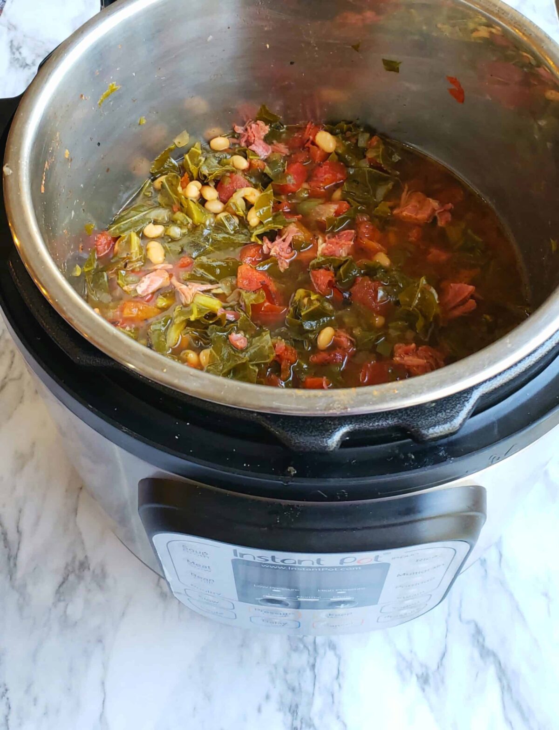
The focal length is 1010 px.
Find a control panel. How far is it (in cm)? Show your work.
Position in the image: (307, 584)
Opposite edges: (167, 580), (447, 587)
Size in the image = √((447 - 167)² + (587 - 580)²) = 280 px
Actual size ≈ 12.7 cm
Depth = focal length · actual size / size in the image = 1010 · 12.7 / 280 = 45.8 cm
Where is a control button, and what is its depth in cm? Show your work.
Position in the image: (338, 624)
Opposite edges: (312, 625), (363, 621)
Size in the image = √((363 - 312)² + (625 - 621)²) = 51 px
Actual size ≈ 2.5 cm
Depth = focal length · actual size / size in the image = 1010 · 2.5 / 51 = 49.5 cm
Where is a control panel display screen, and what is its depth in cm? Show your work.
Position in the image: (310, 584)
Opposite edges: (235, 582), (382, 584)
Size in the image = √((382 - 235)² + (584 - 582)²) = 147 px
Actual size ≈ 6.6 cm
Depth = focal length · actual size / size in the image = 1010 · 6.6 / 147 = 45.3 cm
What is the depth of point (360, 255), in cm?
60.2
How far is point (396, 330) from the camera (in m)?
0.561
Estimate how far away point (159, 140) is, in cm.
63.4
